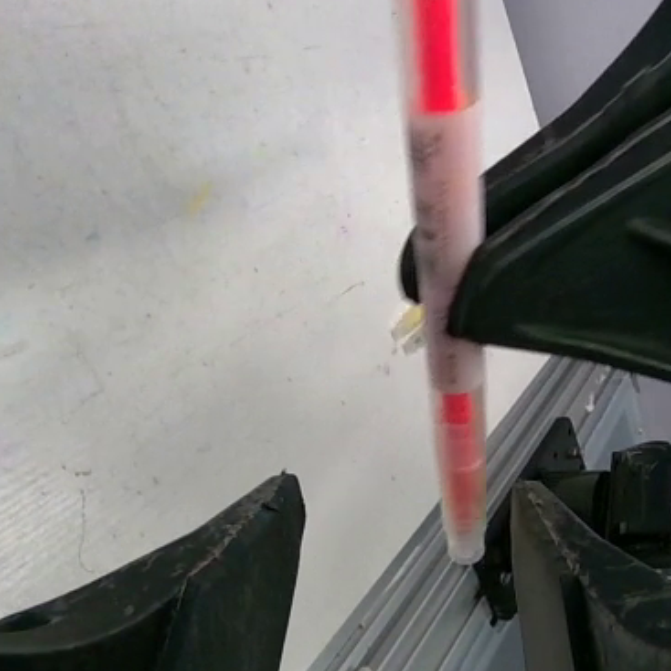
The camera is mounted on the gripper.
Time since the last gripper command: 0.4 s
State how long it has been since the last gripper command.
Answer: 0.4 s
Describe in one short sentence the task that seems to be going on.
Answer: A pen or marker held by one gripper seems to be being passed to another gripper.
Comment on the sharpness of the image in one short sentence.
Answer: The image is somewhat soft, with slight blur on the held object.
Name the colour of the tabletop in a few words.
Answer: White, with small marks
Is the separation between the pen located at 443,244 and the tool tip below 10 cm? True or false?
Answer: True.
